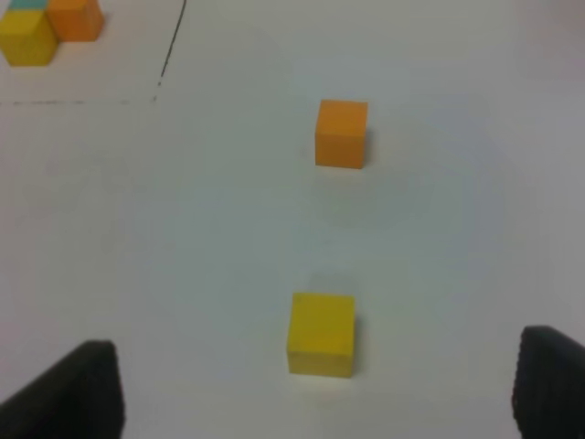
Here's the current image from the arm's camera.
Is the width of the orange cube seen at x=342, y=133 greater than 20 millimetres?

yes

In this photo, which way must the yellow cube seen at x=321, y=334 travel vertically to reach the orange cube seen at x=342, y=133: up or down?

up

